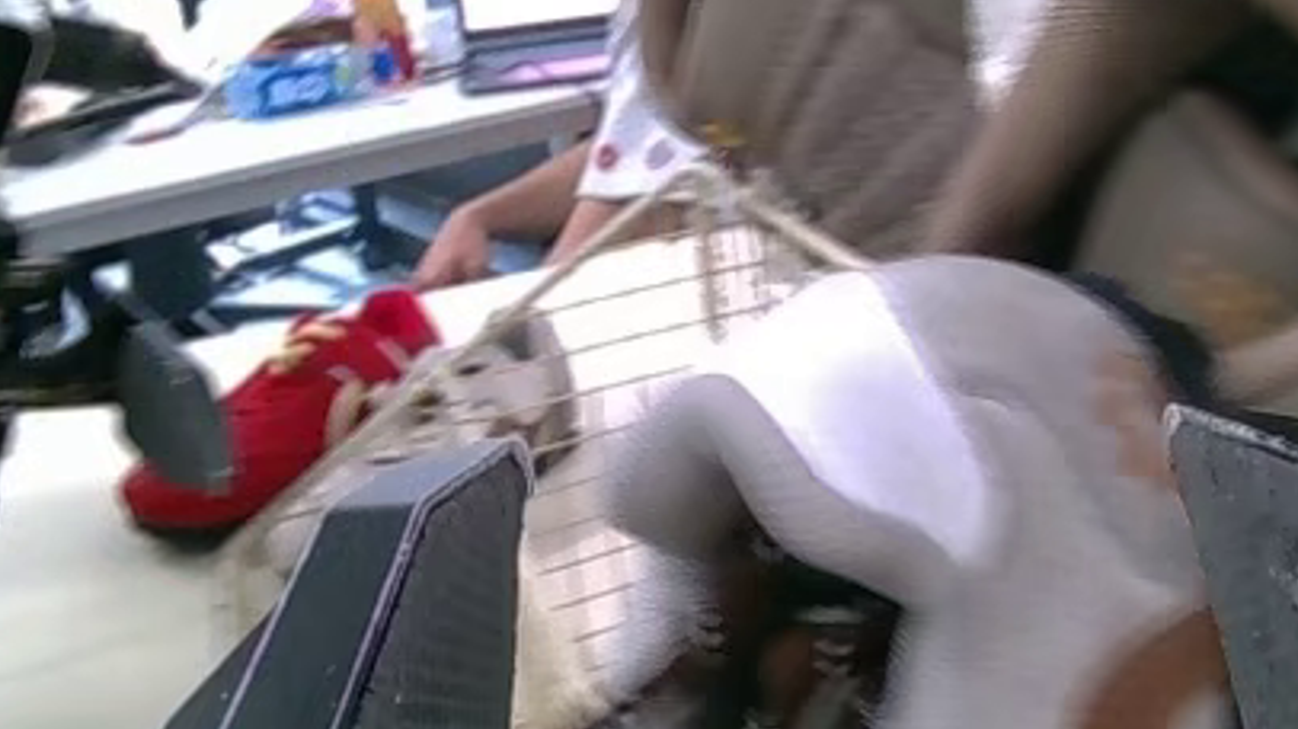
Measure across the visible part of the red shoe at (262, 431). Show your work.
True span ≈ 16.0 cm
Edge pixels: (152, 532), (413, 296)
Span in the image = √((413 − 152)² + (532 − 296)²) = 352 px
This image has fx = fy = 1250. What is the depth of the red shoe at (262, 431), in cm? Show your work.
Distance = focal length × true span / span in the image = 1250 × 16.0 / 352 = 56.8 cm
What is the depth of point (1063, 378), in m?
0.121
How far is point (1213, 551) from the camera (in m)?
0.101
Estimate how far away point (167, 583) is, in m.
0.508
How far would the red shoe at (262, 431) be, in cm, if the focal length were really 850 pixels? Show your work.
Distance = focal length × true span / span in the image = 850 × 16.0 / 352 = 38.6 cm
